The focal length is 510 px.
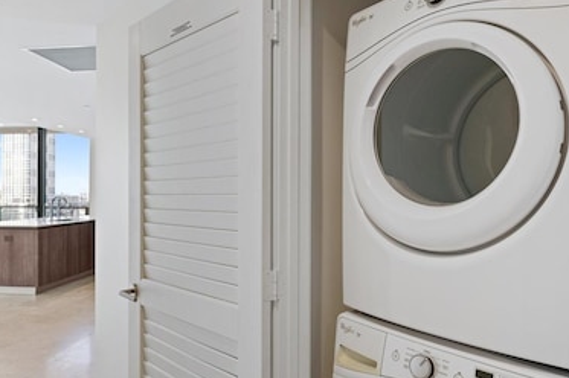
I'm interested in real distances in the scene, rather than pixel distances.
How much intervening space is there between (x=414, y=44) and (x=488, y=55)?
200 mm

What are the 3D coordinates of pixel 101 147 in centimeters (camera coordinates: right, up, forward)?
(-107, 24, 297)

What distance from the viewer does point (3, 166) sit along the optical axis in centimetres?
956

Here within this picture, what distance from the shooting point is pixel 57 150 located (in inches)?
390

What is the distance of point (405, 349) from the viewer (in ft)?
4.01

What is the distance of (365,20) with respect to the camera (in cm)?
142

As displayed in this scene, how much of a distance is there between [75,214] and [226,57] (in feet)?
31.4

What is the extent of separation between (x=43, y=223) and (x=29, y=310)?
1638 mm

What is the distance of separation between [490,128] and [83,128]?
27.6ft

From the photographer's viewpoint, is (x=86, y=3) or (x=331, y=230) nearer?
(x=331, y=230)

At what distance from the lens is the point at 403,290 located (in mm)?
1264

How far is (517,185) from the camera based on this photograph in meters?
1.03

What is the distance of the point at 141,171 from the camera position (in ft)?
6.54

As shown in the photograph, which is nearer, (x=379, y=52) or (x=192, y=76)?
(x=379, y=52)

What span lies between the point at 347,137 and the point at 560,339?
71 centimetres

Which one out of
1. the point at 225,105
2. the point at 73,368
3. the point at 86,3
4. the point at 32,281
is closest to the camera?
the point at 225,105

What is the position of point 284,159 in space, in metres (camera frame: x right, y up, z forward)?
(0.00, 0.09, 1.51)

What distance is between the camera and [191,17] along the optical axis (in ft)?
5.69

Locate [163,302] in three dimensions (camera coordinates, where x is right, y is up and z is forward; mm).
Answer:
(-437, -411, 1835)

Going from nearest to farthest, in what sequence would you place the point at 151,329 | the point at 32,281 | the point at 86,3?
the point at 151,329, the point at 86,3, the point at 32,281

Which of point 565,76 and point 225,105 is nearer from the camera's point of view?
point 565,76

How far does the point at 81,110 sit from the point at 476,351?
21.1 ft

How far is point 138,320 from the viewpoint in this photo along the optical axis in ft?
6.55
